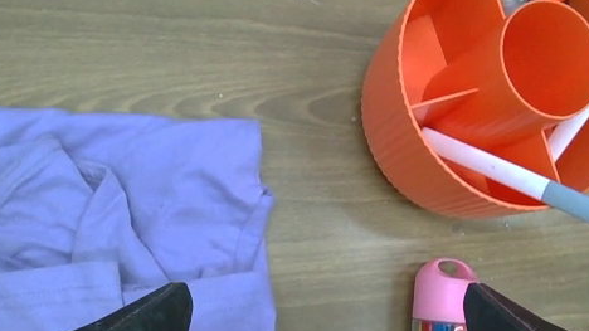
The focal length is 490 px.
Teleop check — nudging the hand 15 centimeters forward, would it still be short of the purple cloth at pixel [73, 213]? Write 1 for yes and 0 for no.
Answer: 0
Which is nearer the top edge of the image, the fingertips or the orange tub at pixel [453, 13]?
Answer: the orange tub at pixel [453, 13]
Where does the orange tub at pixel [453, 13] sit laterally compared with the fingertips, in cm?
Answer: 7.3 to the right
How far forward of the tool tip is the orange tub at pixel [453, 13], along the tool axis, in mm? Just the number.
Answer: 221
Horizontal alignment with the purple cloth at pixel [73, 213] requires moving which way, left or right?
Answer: left
